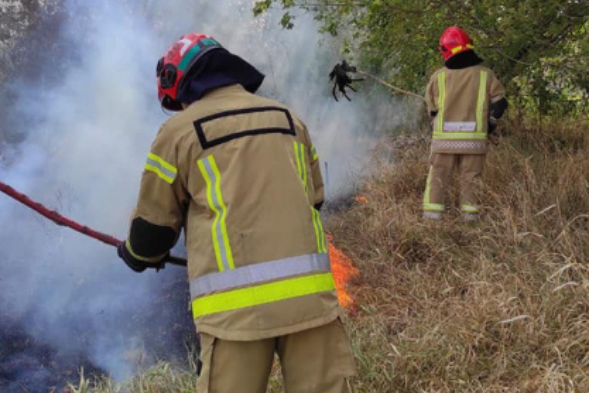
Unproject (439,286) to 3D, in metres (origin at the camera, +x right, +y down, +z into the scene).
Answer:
(1.00, 0.62, 4.06)

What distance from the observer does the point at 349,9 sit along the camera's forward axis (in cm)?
606

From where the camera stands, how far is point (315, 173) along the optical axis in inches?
97.3

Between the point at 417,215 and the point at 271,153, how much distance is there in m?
3.87

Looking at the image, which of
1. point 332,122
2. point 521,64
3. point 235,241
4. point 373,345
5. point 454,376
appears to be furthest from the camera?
point 332,122

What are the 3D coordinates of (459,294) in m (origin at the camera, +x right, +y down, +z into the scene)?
(1.10, 0.65, 3.91)

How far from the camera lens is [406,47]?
20.7 ft

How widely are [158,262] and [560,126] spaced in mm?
6092

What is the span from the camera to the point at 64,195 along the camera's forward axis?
7311 millimetres

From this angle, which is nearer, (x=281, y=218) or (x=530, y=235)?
(x=281, y=218)

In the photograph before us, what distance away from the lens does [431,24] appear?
5.97 m

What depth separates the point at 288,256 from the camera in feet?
6.77

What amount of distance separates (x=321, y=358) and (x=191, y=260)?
0.59 metres

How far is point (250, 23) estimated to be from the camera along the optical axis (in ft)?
34.7

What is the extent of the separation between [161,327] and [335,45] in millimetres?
6428

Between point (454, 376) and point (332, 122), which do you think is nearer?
point (454, 376)

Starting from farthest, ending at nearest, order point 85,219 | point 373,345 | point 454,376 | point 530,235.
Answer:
point 85,219, point 530,235, point 373,345, point 454,376

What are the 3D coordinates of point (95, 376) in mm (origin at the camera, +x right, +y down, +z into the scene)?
(-1387, 1260, 4215)

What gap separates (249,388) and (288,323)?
0.29 m

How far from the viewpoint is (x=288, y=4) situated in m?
6.39

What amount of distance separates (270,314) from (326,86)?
27.1 ft

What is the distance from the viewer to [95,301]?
544 centimetres

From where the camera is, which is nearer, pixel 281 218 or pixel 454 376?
pixel 281 218
